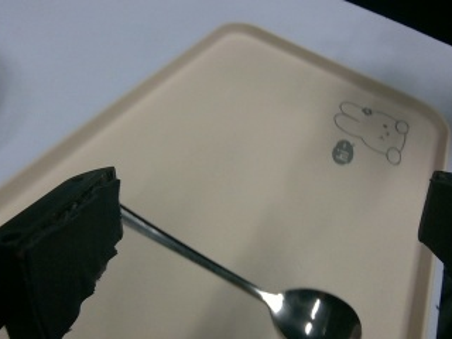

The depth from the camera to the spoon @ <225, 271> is 7.5 inches.
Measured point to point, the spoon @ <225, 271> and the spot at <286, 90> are 7.7 inches apart.
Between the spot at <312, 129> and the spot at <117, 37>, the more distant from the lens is the spot at <117, 37>.
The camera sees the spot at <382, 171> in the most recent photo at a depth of 10.2 inches.
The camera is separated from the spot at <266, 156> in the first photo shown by 10.0 inches.
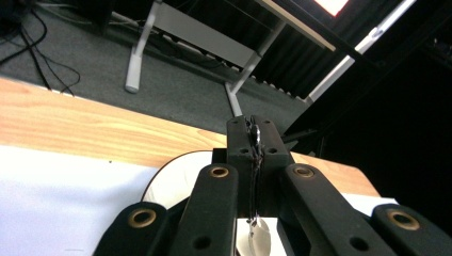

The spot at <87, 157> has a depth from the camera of 7.9 inches.
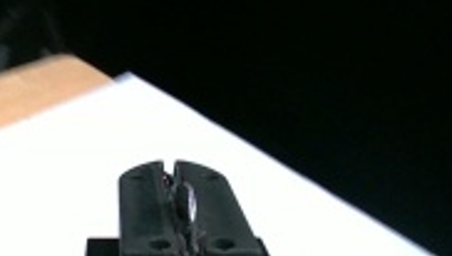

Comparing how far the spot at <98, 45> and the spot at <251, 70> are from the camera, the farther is the spot at <98, 45>.
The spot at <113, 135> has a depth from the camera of 22.2 inches.
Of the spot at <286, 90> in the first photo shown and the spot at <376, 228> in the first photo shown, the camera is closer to the spot at <376, 228> in the first photo shown.
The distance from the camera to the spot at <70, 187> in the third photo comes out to 18.3 inches.
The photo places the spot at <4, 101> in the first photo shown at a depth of 10.0 inches.
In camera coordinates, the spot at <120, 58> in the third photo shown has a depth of 60.7 inches.
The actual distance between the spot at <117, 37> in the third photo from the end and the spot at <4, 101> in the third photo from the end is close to 5.1 inches.
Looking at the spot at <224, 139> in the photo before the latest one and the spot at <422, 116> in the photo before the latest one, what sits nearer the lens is the spot at <224, 139> in the photo before the latest one.
